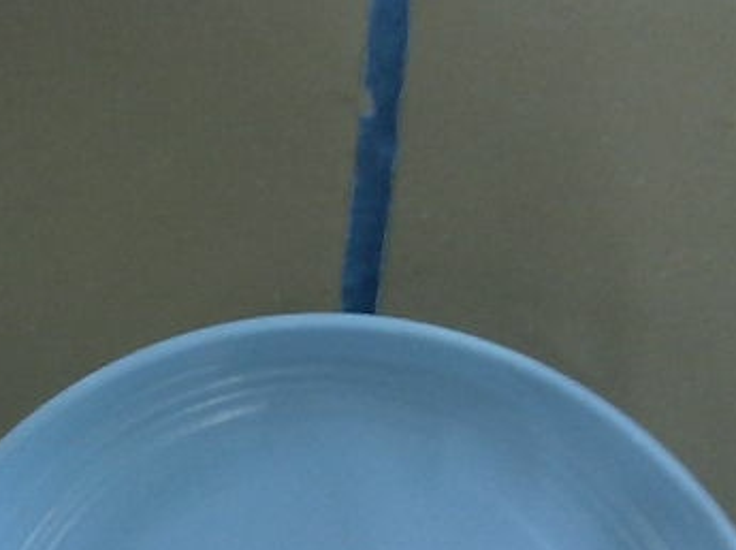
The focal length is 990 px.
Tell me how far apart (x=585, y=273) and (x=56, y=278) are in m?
0.12

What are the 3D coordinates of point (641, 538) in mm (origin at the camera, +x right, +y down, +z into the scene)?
(58, 56, 221)

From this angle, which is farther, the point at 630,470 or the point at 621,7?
the point at 621,7

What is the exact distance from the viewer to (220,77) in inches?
9.01

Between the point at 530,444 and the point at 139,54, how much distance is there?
126 millimetres

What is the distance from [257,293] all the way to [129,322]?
1.22 inches

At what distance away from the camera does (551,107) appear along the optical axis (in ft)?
0.76

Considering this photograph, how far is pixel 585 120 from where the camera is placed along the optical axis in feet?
0.76

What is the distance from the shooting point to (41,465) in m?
0.21

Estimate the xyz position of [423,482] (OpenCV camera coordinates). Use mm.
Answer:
(12, 47, 227)

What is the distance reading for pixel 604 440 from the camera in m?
0.21

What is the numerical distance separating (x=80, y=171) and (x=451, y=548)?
12.2cm

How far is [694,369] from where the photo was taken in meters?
0.23

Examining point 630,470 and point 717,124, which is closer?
point 630,470

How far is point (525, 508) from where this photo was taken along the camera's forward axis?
22.7 cm

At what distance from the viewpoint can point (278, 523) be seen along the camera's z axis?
226 millimetres

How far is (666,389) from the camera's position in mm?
232

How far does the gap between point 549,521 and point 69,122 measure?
14.3cm

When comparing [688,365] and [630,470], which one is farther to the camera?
[688,365]

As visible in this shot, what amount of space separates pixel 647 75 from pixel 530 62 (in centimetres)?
2.7

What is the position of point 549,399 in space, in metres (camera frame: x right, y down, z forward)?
(0.037, 0.026, 0.209)
